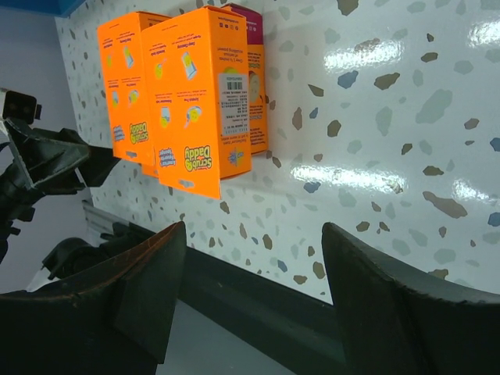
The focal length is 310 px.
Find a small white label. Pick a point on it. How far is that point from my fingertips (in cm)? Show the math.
Where the fingertips would meet: pixel (253, 229), depth ≈ 14.9 cm
Small white label: pixel (233, 85), depth ≈ 25.3 cm
Ahead = object depth - fingertip depth = 25.3 - 14.9 = 10.4 cm
Right of the fingertips ≈ -1.8 cm
Down from the fingertips ≈ -10.6 cm
Total distance = √(ahead² + right² + down²) = √(10.4² + (-1.8)² + (-10.6)²) = 15.0 cm
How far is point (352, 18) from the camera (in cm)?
23.7
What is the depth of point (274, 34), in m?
0.290
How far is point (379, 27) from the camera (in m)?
0.226
